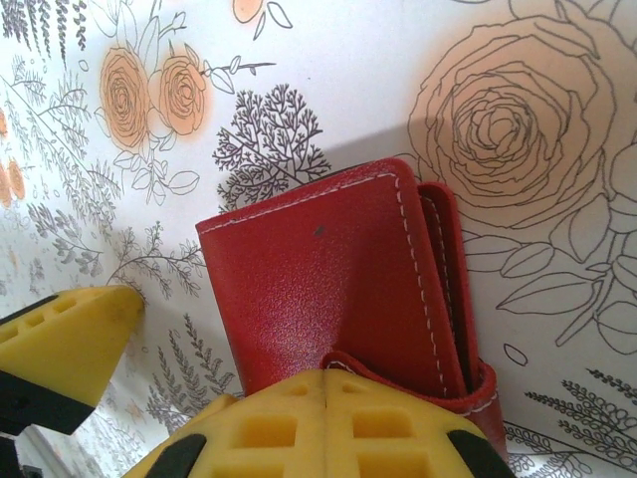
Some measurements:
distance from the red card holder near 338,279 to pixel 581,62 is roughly 0.06 m
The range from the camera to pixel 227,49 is 0.11 m.
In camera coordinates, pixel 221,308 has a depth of 0.12 m.
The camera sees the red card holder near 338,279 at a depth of 0.09 m.
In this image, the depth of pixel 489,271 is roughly 0.08 m.
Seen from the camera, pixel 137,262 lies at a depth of 0.18 m.
